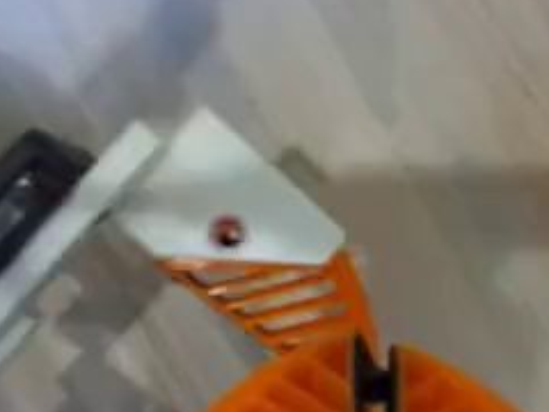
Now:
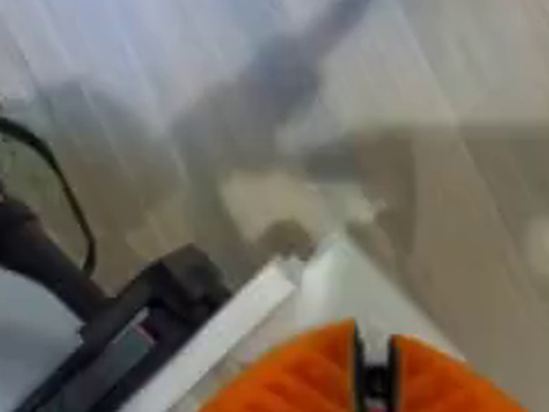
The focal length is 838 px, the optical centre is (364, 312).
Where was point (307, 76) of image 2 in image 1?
[207, 20]
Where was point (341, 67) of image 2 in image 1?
[235, 14]
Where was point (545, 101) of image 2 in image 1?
[427, 44]
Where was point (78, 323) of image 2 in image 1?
out of view
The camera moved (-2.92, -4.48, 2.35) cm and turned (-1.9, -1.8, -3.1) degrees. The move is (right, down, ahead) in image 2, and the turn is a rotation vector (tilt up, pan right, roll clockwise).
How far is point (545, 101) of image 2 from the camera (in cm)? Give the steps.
Match in image 1: (427, 44)
Lens distortion: small
Without the rotation = (427, 44) rotated by (1.9, 1.8, 3.1) degrees = (470, 17)
Parallax in y = 17 - 101 = -84 px
Pixels from centre = 17 - 312 = -295 px
Depth = (focal length * move down - pixels from centre * move ahead) / parallax = (838 * (-4.48) - (-295) * 2.35) / (-84) = (-3754.24 - (-693.25)) / (-84) = -3060.99 / (-84) = 36.4 cm
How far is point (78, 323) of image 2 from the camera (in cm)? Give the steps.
Match in image 1: out of view, so can't triangulate
Depth by eye ≈ 19.2 cm
